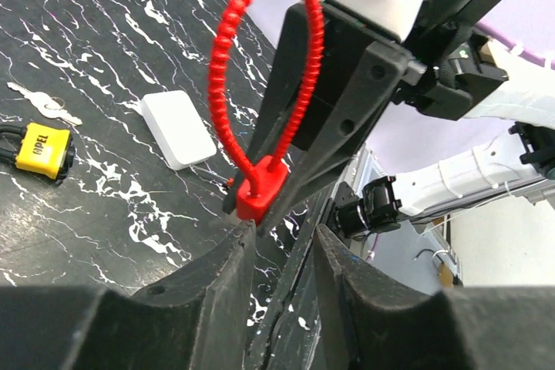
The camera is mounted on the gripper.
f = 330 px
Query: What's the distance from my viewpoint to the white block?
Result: approx. 44.7 centimetres
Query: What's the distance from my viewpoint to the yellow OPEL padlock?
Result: approx. 31.7 centimetres
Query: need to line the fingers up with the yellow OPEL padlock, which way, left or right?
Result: left
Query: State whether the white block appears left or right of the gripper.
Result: left
